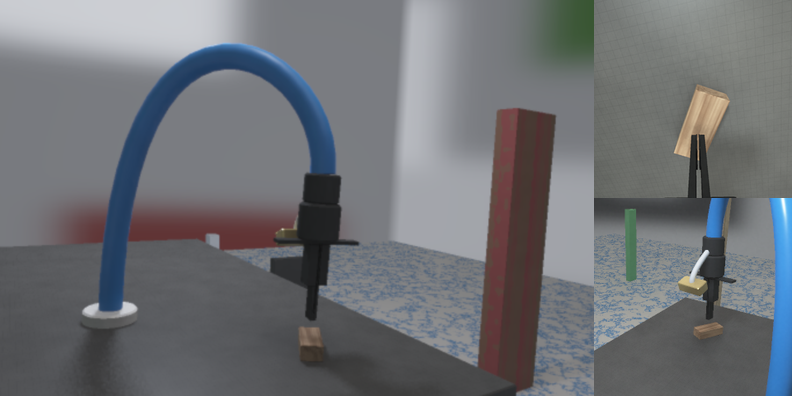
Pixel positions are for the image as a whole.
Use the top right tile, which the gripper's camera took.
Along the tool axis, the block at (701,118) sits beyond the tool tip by 0.026 m.
